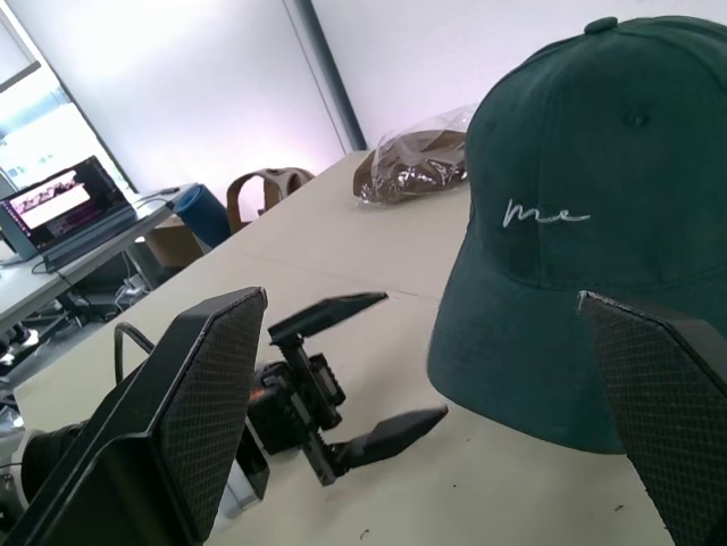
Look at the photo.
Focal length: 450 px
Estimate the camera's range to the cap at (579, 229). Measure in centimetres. 19.7 cm
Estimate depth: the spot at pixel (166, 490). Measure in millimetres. 60 mm
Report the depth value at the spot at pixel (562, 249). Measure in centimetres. 20.4 cm
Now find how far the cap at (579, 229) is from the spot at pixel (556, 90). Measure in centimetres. 6.2 cm
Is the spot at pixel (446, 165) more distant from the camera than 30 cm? Yes
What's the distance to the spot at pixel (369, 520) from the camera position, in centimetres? 30.0 cm
